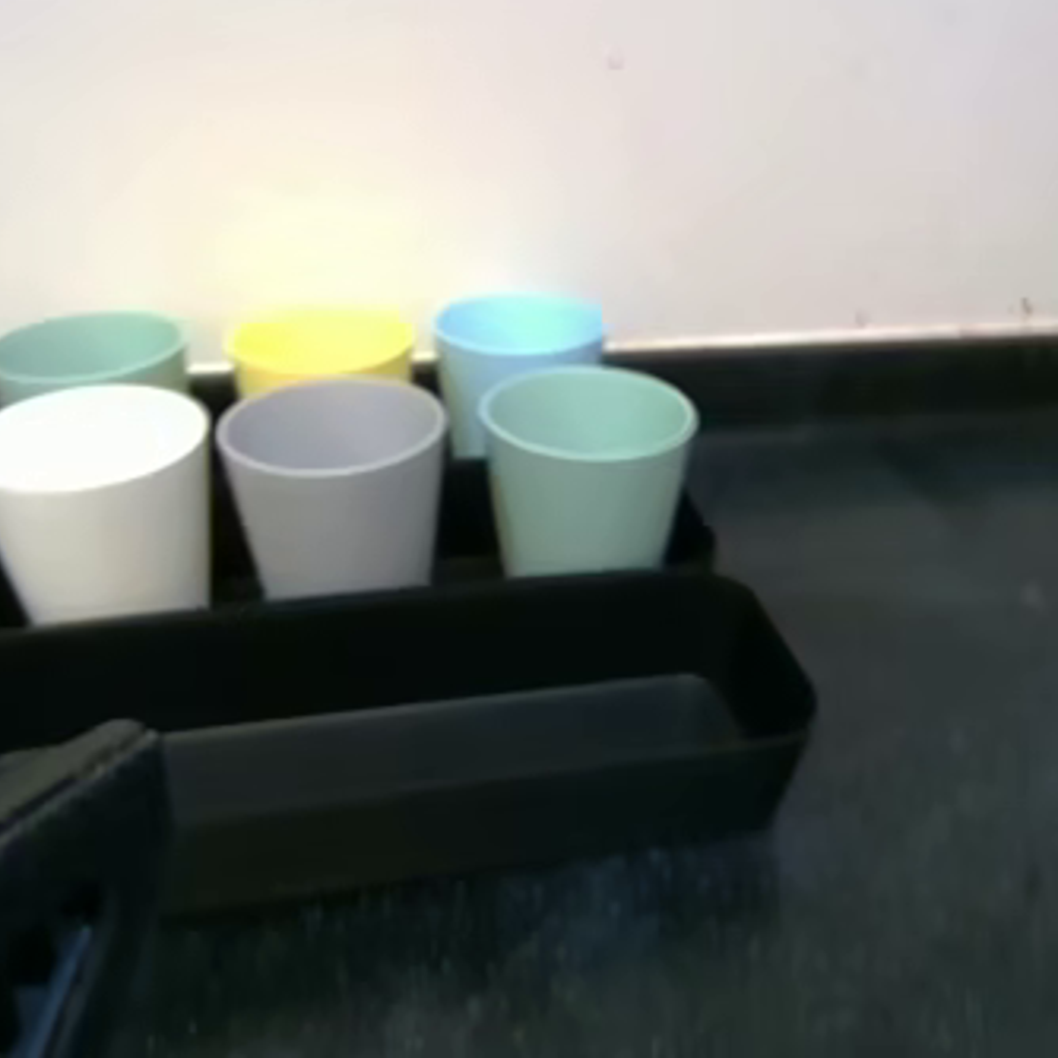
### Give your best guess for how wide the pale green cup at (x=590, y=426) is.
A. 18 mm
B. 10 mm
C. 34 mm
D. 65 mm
D. 65 mm

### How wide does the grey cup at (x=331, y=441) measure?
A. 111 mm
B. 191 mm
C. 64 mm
C. 64 mm

